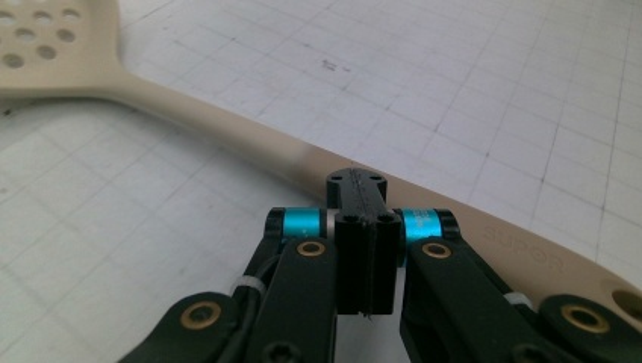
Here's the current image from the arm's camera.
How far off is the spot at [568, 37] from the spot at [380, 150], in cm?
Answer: My estimate is 15.9 centimeters.
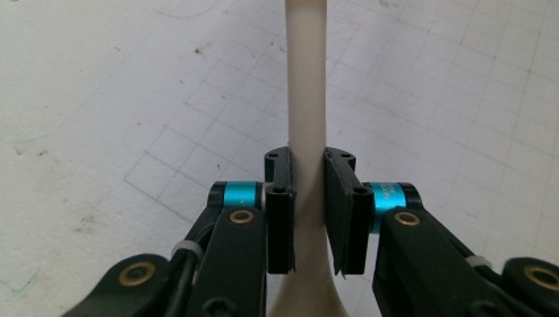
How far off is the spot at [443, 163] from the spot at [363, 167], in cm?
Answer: My estimate is 4.9 centimeters.
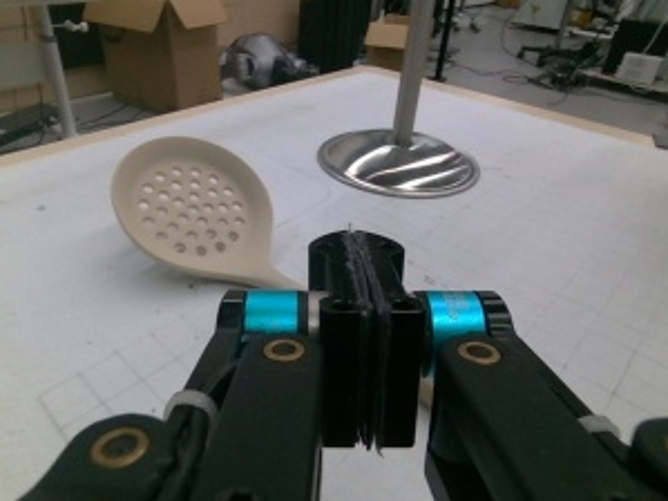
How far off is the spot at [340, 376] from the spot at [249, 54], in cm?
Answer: My estimate is 266.6 centimeters.
